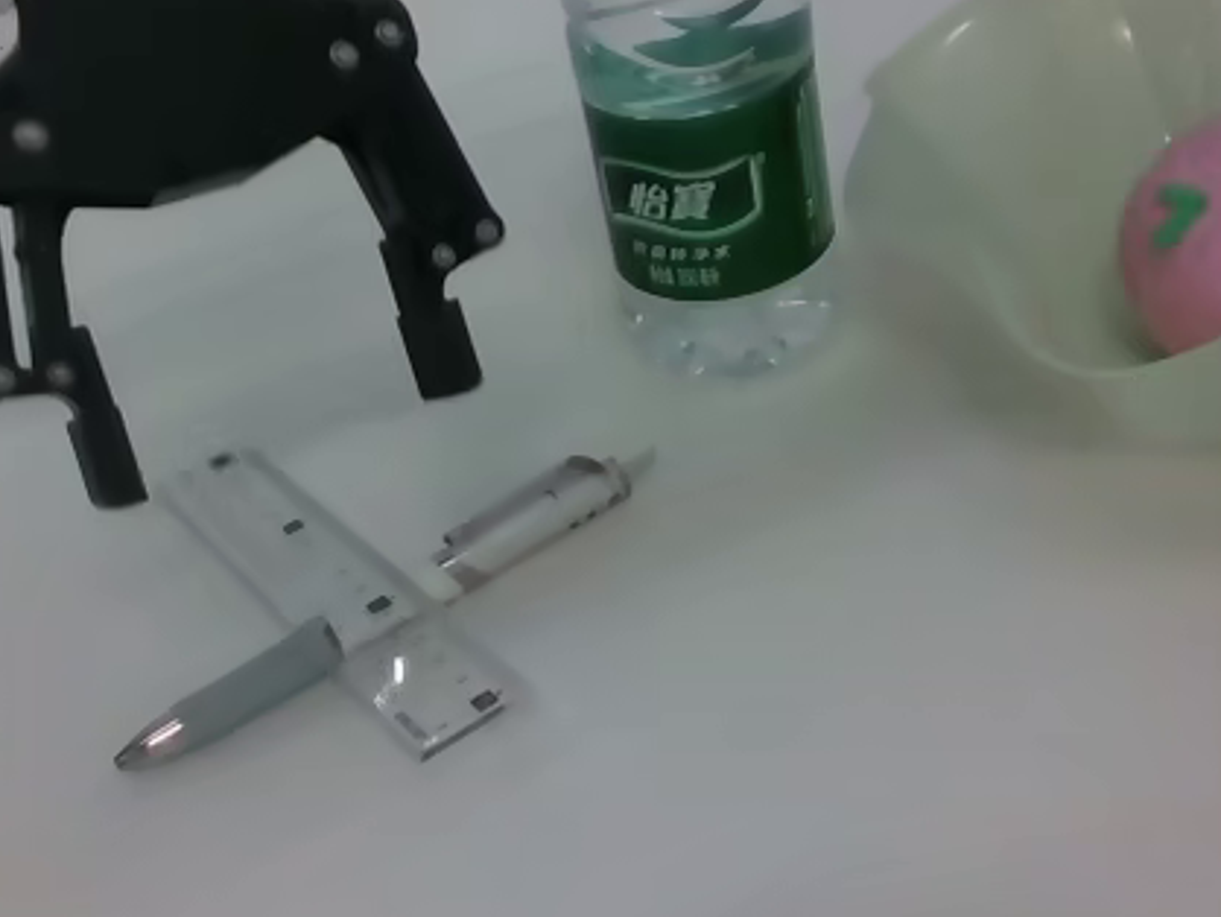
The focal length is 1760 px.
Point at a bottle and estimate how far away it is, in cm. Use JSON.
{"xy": [696, 118], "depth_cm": 42.1}
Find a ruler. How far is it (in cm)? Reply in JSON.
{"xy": [302, 547], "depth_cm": 44.8}
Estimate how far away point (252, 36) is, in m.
0.327
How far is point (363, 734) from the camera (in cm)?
39.2
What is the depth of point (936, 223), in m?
0.441
